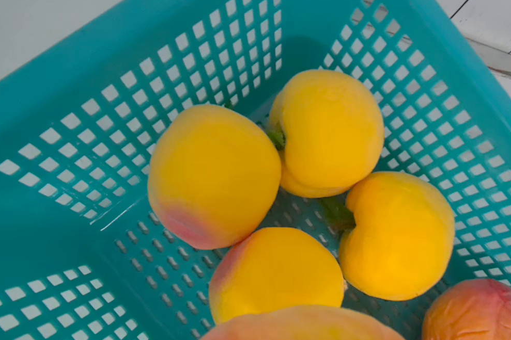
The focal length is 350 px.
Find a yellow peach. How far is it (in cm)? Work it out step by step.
Position in the image: (213, 182)
Edge pixels: (175, 234), (249, 119)
Size in pixels = √((249 − 175)² + (234 − 119)²) = 137 px
Actual size ≈ 7.0 cm
Distance from the camera = focal length × actual size ÷ size in pixels = 350 × 7.0 ÷ 137 = 17.9 cm
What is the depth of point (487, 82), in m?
0.19
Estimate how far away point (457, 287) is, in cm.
23.6
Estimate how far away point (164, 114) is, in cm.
20.2
